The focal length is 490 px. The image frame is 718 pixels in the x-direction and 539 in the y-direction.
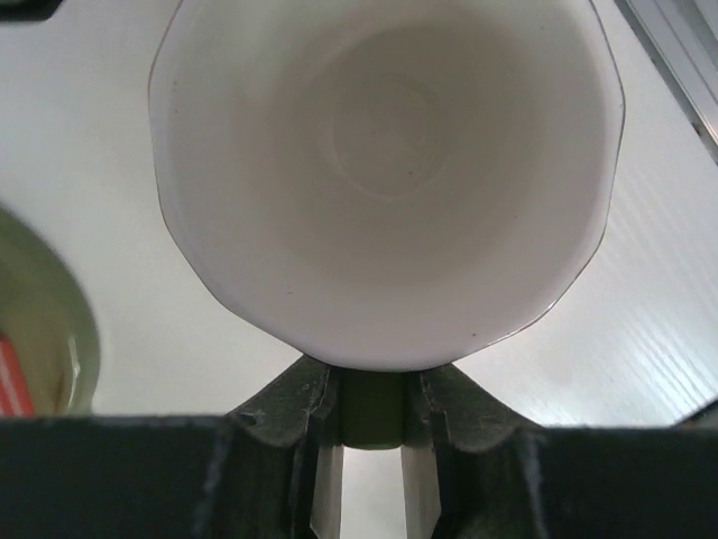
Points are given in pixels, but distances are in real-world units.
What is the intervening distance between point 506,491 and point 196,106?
82 mm

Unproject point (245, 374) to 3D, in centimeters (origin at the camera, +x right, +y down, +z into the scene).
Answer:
(-6.3, 5.8, 27.1)

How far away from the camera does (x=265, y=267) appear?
0.100 m

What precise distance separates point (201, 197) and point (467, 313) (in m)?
0.056

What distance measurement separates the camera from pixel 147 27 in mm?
213

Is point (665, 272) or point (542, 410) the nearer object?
point (665, 272)

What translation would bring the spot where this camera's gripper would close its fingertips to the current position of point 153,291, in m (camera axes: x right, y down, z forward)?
(-0.112, -0.006, 0.107)

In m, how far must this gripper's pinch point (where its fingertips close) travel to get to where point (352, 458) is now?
0.169

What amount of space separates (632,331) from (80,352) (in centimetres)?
29.7

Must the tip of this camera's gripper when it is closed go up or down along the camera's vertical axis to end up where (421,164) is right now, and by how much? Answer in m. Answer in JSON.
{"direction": "up", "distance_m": 0.040}

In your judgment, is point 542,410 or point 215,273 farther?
point 542,410

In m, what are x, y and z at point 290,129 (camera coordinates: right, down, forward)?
(-0.014, -0.029, 0.102)

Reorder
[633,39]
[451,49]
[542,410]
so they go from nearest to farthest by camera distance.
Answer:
[451,49]
[633,39]
[542,410]

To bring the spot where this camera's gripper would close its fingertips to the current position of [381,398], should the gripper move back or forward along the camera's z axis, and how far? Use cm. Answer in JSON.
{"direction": "back", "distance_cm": 4.3}

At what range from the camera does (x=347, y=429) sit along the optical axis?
0.106 metres

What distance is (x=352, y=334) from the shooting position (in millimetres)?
96

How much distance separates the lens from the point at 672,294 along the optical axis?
247 mm

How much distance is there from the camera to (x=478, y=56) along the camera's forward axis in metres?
0.089

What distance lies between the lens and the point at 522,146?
0.091 meters

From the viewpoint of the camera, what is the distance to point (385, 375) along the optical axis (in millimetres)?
105

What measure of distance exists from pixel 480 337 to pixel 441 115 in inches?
1.85

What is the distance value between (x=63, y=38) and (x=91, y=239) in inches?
3.62

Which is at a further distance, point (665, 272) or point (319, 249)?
point (665, 272)

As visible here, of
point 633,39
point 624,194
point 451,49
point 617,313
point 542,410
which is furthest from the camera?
point 542,410

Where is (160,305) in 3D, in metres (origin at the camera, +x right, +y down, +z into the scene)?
(-0.104, 0.019, 0.259)

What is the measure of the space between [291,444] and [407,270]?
0.062 meters

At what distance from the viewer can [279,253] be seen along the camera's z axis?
102mm
